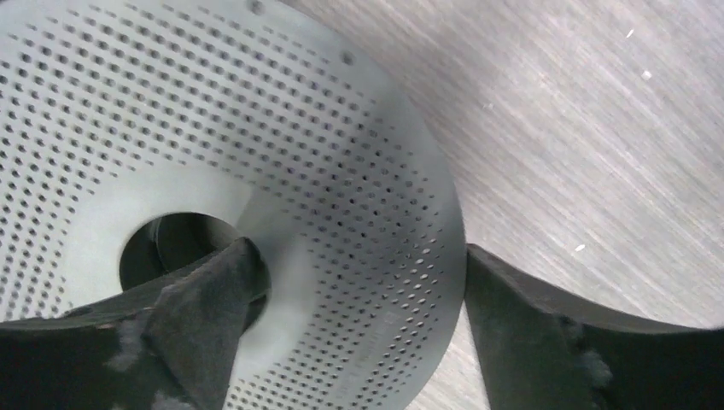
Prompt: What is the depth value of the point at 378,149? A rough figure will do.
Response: The point at 378,149 sits about 12 cm away.

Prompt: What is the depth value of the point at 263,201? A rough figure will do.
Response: The point at 263,201 sits about 13 cm away.

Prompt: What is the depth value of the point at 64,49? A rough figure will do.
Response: The point at 64,49 sits about 11 cm away.

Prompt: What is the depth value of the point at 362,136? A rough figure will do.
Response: The point at 362,136 sits about 12 cm away.

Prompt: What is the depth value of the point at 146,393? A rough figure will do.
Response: The point at 146,393 sits about 8 cm away.

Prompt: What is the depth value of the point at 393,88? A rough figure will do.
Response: The point at 393,88 sits about 12 cm away.

